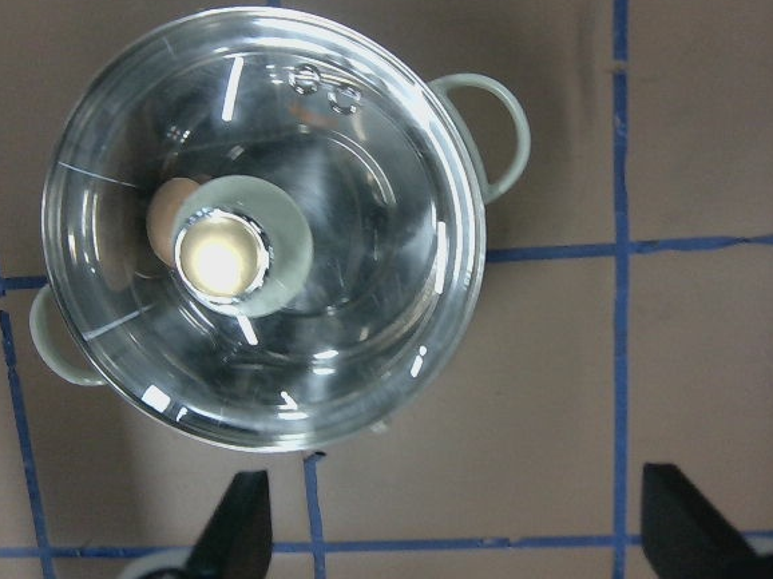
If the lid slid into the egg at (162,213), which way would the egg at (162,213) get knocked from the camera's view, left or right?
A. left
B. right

A

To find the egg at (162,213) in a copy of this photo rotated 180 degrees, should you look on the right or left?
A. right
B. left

A

